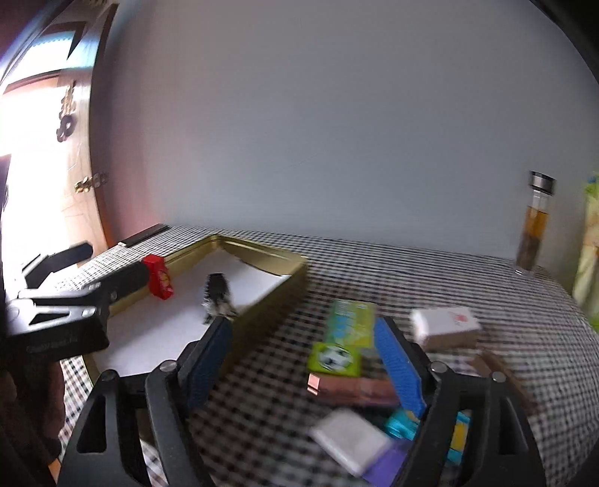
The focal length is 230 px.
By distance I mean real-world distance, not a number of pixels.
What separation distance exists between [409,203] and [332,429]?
1.372ft

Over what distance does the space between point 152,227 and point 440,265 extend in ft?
2.519

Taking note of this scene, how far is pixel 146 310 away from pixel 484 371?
0.421 metres

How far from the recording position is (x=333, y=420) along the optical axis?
5.49 inches

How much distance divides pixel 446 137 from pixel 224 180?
517 mm

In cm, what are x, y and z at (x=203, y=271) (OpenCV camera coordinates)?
(-16.3, 2.2, 35.4)

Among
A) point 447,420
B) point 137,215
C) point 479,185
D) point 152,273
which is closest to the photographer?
point 447,420

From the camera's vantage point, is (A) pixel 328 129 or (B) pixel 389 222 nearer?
(A) pixel 328 129

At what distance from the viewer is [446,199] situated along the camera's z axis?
38.8cm

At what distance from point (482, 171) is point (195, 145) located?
27.05 inches

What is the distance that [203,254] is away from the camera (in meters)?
0.366

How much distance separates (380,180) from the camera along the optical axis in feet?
1.384

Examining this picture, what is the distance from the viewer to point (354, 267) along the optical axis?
39.3 cm

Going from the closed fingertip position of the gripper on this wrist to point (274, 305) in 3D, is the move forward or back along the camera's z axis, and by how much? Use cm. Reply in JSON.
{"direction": "forward", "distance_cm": 11.4}

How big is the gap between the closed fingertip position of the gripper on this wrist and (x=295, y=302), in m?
0.157

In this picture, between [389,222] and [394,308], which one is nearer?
[394,308]

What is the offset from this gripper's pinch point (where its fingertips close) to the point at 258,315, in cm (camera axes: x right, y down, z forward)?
(-4.5, 2.0, 9.1)

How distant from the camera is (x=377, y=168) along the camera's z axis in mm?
414

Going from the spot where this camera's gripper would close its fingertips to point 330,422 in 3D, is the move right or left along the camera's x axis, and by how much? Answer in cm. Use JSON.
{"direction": "right", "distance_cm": 1.9}

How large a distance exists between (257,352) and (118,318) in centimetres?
21.5

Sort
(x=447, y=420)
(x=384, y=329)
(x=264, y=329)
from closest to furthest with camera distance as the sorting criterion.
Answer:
1. (x=447, y=420)
2. (x=384, y=329)
3. (x=264, y=329)

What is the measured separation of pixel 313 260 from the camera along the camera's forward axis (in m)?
0.415

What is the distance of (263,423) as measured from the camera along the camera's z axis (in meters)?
0.154

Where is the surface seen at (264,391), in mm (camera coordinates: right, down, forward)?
(-35, 123, 185)

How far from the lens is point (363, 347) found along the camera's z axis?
20.2 cm

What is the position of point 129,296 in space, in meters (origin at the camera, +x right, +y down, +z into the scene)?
(-0.248, 0.056, 0.257)
